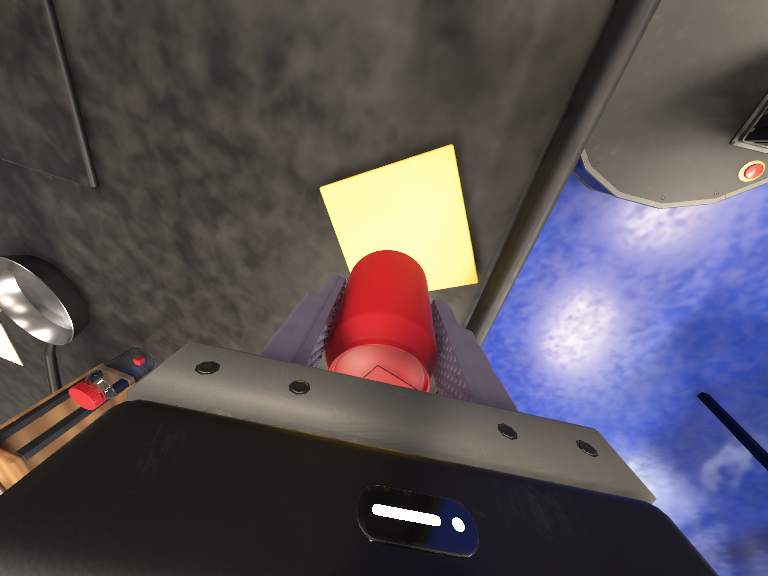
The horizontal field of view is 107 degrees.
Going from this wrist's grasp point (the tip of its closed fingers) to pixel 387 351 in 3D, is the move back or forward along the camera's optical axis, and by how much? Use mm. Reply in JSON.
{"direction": "back", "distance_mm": 63}

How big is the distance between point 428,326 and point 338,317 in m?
0.044

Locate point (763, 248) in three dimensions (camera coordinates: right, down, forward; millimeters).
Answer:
(1267, -132, 955)

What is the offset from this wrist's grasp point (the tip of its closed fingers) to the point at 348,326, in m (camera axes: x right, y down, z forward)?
(-0.017, 0.006, -0.057)

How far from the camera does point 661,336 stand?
3.796ft

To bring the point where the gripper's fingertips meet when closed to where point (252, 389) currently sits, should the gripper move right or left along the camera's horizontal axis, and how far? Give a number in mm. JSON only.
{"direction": "left", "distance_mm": 29}

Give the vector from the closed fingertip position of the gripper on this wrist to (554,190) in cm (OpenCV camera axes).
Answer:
(17.3, -11.0, 10.6)

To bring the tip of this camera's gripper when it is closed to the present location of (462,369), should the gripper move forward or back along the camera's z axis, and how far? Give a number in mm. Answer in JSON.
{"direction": "back", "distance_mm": 73}

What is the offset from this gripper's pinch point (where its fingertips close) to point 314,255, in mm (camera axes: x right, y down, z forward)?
(-112, -63, 273)

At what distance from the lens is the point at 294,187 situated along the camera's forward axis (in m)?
0.416

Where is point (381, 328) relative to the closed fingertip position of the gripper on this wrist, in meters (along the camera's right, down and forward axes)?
(-0.002, 0.006, -0.062)

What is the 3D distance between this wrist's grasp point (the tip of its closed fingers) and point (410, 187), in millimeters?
223

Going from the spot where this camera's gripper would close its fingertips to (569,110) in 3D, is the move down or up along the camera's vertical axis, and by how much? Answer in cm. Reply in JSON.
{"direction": "up", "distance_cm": 19.3}

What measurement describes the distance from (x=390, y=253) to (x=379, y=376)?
0.276 ft

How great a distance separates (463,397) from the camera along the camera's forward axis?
0.338 ft

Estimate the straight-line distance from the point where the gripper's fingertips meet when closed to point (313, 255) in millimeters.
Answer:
303

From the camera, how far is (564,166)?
0.281 metres

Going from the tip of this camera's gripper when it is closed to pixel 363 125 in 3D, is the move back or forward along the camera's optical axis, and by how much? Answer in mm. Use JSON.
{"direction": "forward", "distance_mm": 174}

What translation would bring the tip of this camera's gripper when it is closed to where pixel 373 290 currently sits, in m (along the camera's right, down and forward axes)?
(-0.006, -0.010, -0.040)

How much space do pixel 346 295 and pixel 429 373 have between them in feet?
0.200
